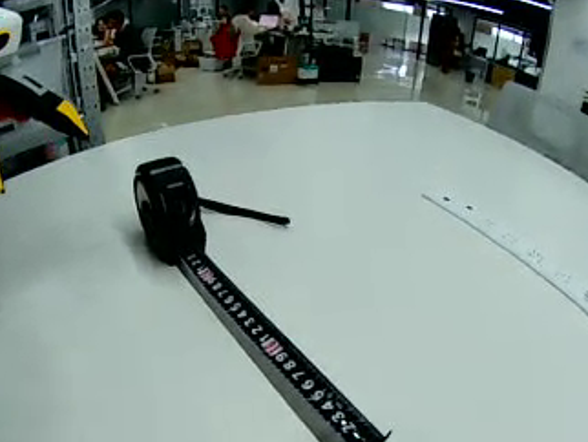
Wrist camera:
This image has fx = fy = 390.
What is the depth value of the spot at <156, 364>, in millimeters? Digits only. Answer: 251
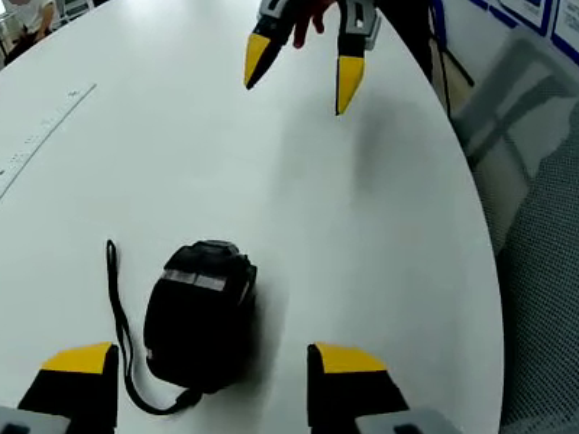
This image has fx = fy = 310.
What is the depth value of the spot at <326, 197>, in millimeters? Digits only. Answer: 295
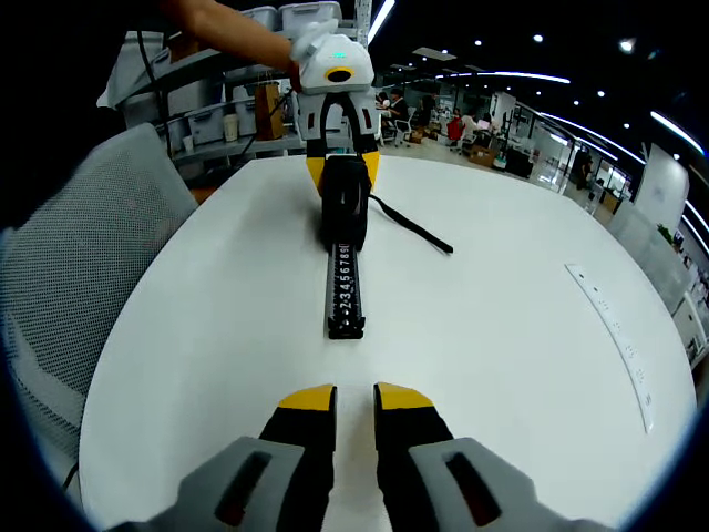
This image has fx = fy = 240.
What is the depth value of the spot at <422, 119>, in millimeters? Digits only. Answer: 4899
